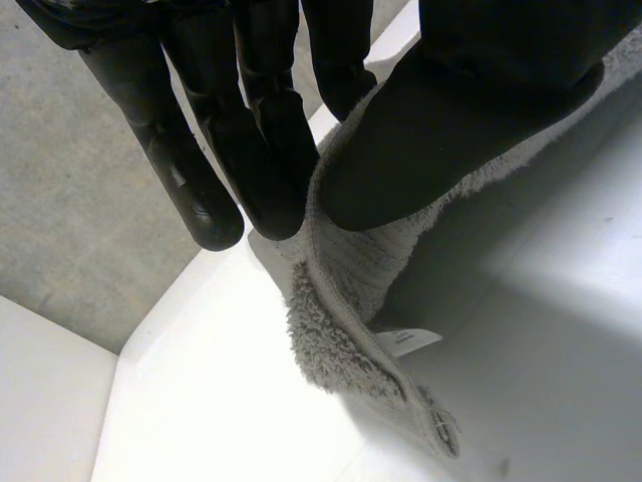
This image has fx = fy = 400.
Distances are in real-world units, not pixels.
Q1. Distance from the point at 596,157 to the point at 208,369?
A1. approximately 32.6 centimeters

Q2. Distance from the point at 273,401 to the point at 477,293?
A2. approximately 14.7 centimeters

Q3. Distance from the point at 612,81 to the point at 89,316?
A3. approximately 70.7 centimeters

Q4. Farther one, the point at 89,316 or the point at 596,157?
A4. the point at 89,316

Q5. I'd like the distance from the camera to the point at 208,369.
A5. approximately 35.5 centimeters

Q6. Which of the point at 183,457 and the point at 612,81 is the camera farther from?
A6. the point at 183,457

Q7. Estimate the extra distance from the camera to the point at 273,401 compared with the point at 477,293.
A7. approximately 7.5 centimeters

